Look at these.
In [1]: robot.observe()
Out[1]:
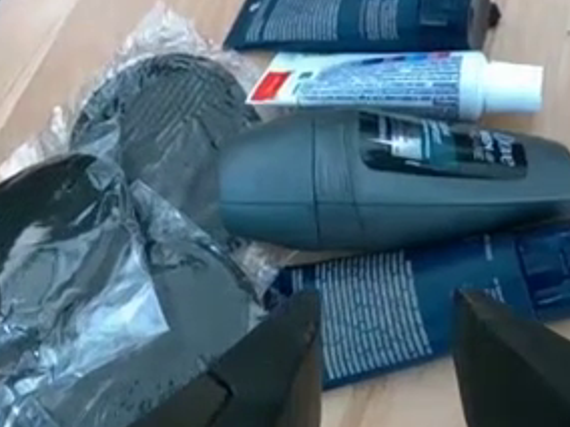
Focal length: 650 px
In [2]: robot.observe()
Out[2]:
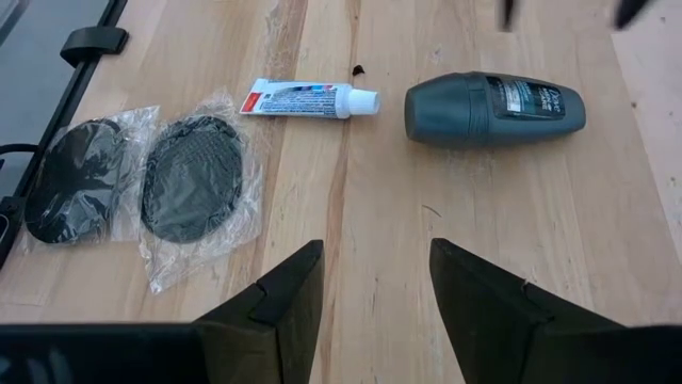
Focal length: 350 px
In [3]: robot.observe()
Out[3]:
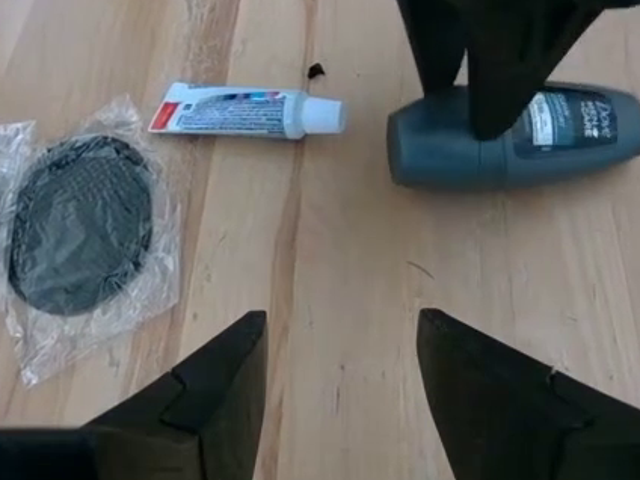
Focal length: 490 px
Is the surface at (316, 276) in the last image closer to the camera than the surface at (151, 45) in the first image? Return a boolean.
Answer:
true
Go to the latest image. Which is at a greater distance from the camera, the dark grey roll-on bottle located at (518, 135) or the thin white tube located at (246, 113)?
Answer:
thin white tube
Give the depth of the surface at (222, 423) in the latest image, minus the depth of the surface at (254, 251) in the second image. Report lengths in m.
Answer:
-0.151
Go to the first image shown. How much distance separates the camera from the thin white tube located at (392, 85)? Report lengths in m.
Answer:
0.220
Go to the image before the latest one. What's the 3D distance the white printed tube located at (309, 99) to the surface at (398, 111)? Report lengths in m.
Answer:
0.063
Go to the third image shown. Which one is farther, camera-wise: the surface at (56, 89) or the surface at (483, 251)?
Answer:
surface at (56, 89)
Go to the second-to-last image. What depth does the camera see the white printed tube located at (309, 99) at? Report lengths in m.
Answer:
0.241
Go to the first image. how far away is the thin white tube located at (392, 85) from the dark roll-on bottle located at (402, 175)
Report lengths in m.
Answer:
0.048
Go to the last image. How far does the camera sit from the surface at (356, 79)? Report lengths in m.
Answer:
0.264
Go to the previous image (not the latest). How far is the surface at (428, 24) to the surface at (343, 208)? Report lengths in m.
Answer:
0.172
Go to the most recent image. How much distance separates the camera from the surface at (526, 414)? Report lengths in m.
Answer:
0.066
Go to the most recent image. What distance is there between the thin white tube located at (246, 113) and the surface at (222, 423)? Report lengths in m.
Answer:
0.197
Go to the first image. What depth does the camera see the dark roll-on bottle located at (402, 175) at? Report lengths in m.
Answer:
0.185
